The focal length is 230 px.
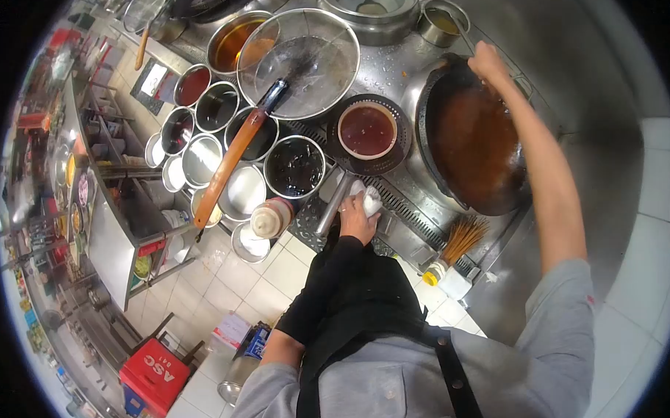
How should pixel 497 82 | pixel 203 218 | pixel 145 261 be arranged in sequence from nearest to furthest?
pixel 497 82
pixel 203 218
pixel 145 261

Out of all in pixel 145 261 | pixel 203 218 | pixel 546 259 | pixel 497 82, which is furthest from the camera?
pixel 145 261

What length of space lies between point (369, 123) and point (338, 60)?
18.4 cm

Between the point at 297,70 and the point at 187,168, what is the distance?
0.422 m

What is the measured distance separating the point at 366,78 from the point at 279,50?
1.047 ft

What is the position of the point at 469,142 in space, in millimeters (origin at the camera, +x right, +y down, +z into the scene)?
(396, -202, 566)

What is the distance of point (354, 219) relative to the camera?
56.8 cm

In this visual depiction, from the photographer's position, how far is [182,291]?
172.2 cm

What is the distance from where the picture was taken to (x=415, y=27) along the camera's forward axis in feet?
1.964

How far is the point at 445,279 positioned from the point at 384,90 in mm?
677

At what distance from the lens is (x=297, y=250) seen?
5.036ft

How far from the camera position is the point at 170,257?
131.6 centimetres

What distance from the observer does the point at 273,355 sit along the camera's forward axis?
0.338 meters

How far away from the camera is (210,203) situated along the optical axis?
51.5 centimetres

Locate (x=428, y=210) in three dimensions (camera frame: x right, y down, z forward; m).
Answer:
(0.318, 0.002, 0.721)

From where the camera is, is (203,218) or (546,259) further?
(203,218)

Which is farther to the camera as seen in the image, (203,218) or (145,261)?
(145,261)

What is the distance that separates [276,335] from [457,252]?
58.3 centimetres

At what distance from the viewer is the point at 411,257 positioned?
672 millimetres

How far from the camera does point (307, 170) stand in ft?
1.967

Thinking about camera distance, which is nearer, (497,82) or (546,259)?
(546,259)

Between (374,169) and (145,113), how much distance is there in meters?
2.302

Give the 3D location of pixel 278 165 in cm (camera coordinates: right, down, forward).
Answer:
(-15.8, -12.4, 61.8)
